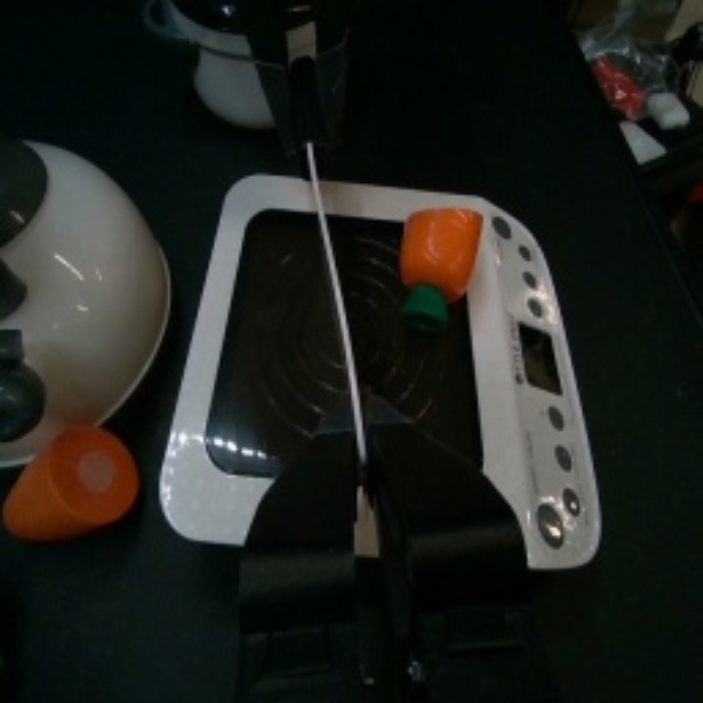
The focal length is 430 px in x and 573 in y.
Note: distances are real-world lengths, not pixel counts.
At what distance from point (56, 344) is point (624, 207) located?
1.104 feet

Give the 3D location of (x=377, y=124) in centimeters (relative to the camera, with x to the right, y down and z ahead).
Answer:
(2.4, -12.4, 30.7)

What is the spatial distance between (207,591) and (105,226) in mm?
135

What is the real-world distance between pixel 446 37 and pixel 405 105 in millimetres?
88

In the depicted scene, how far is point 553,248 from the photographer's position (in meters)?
0.27

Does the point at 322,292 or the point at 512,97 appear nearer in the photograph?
the point at 322,292

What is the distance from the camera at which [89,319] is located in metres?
0.19

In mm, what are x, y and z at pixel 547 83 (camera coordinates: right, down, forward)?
(164, -164, 341)

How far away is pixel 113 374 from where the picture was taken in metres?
0.20

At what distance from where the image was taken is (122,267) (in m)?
0.21

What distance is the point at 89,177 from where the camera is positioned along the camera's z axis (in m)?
0.20

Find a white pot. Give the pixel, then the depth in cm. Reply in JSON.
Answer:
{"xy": [70, 248], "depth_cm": 18.5}

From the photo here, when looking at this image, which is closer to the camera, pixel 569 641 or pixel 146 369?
pixel 569 641

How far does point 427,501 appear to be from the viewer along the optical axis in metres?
0.08

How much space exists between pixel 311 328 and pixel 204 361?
0.159 feet

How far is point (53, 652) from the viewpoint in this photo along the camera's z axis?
0.533 ft

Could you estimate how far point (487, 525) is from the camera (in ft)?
0.24

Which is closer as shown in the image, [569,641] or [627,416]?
[569,641]
